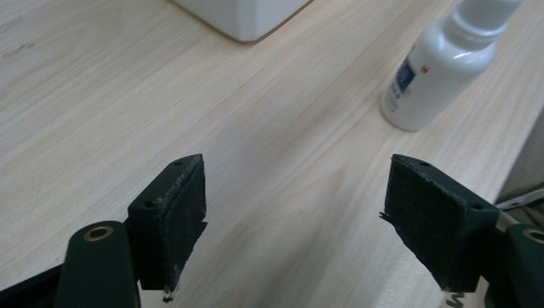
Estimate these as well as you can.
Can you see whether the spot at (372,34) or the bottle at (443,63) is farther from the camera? The spot at (372,34), by depth.
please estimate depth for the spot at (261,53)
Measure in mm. Somewhere near 178 mm.
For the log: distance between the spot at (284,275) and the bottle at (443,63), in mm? I get 113 mm.
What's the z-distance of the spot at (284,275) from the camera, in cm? Close to 12.3 cm.
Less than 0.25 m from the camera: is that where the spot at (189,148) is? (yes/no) yes
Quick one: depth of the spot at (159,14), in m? Approximately 0.190 m.
